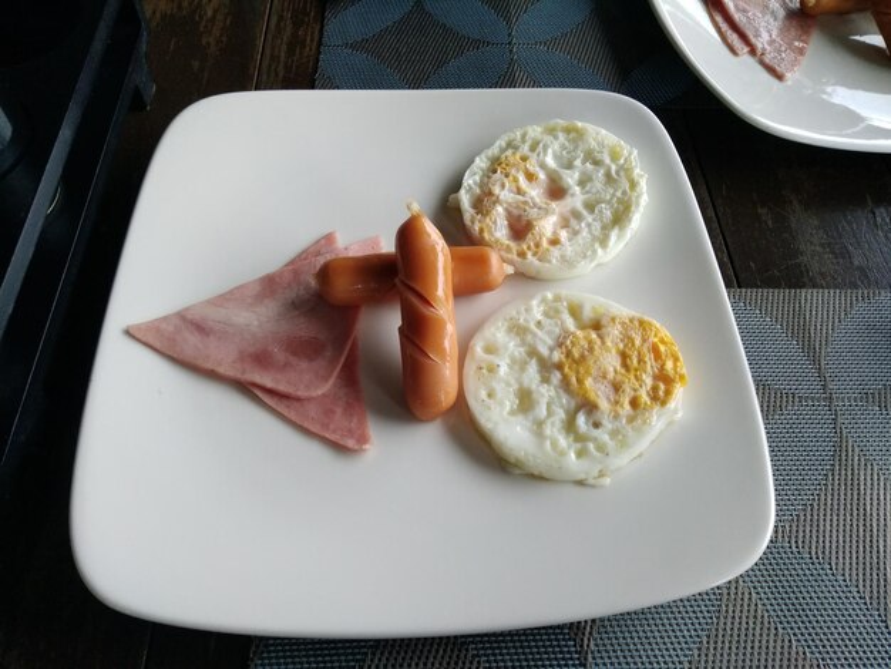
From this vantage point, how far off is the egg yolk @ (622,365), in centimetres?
roughly 43.9 cm

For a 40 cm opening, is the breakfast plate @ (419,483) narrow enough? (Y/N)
Y

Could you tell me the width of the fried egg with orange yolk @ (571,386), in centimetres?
roughly 8.4 cm

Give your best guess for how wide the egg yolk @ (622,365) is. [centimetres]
roughly 5.0 cm

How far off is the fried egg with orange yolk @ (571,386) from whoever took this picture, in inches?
roughly 17.1 in

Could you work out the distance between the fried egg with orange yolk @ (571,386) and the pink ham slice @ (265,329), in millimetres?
roughly 124 mm

